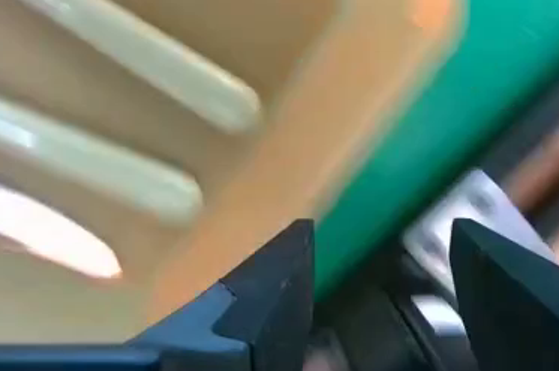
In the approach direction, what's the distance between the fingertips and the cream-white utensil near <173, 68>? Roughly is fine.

Looking down the gripper's axis, the fingertips are behind the cream-white utensil near <173, 68> by 8 centimetres.

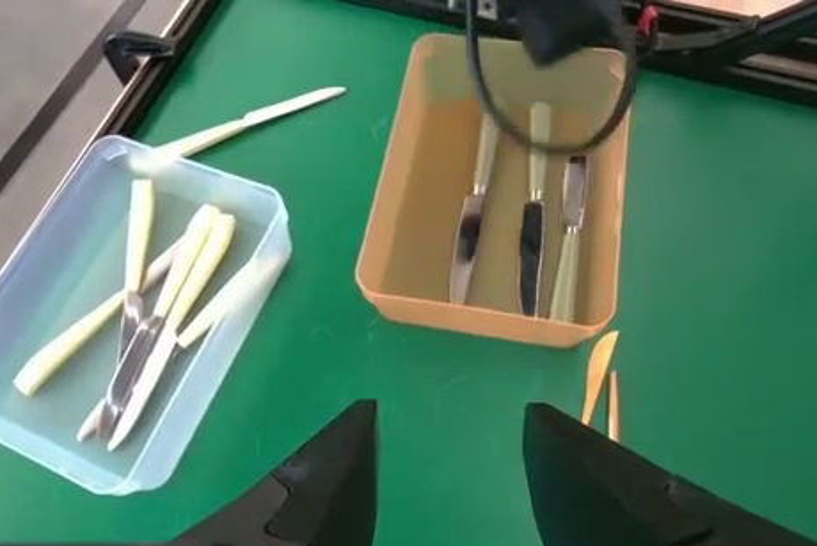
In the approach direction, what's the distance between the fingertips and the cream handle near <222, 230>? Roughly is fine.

Looking down the gripper's axis, the fingertips are behind the cream handle near <222, 230> by 41 centimetres.

